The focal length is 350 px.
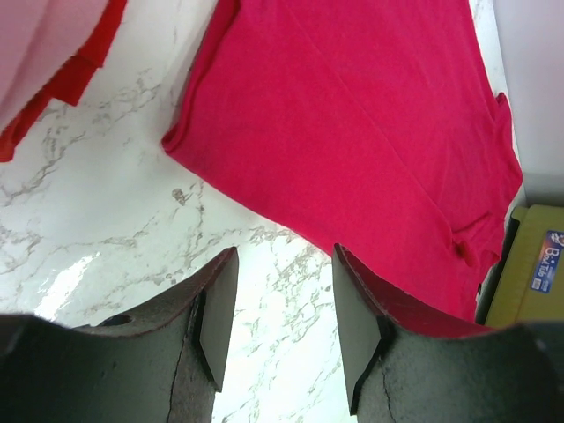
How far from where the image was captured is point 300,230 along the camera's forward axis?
25.5 centimetres

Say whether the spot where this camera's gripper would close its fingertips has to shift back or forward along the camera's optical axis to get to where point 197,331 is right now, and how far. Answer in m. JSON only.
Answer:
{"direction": "back", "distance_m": 0.066}

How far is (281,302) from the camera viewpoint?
262 millimetres

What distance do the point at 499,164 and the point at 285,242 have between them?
1.516 feet

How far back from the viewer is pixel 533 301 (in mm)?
596

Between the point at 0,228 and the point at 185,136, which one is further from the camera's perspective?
the point at 185,136

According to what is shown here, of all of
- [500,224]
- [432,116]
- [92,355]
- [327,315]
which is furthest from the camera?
[500,224]

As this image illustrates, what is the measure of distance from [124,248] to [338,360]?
0.245m

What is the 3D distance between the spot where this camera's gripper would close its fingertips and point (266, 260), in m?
0.095

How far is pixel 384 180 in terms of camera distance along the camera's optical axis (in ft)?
1.069

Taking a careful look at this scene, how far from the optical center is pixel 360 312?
9.2cm

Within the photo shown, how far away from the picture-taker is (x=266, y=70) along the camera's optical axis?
20.8 centimetres

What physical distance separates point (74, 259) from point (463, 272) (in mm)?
515

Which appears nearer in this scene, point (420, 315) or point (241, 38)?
point (420, 315)

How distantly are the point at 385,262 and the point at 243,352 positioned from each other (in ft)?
0.592

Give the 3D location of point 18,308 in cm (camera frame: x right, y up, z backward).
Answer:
(-11.5, -4.1, -14.6)

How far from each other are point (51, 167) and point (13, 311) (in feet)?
0.207

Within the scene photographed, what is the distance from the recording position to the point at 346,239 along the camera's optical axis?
0.986 ft

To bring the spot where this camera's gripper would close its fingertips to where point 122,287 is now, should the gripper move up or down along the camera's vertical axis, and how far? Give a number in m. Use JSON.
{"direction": "down", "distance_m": 0.020}

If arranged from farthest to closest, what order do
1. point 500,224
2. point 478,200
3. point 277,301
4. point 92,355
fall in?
point 500,224, point 478,200, point 277,301, point 92,355

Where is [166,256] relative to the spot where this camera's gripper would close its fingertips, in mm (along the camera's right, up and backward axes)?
(-65, -6, -40)

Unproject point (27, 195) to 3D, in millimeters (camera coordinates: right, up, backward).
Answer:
(-107, 7, -141)

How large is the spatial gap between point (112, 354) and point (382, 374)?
0.053 m

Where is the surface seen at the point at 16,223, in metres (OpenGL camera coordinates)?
(-0.111, -0.004, -0.140)

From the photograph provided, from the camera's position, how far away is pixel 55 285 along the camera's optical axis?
0.507 ft

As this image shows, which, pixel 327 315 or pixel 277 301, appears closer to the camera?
pixel 277 301

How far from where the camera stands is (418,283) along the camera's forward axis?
0.422m
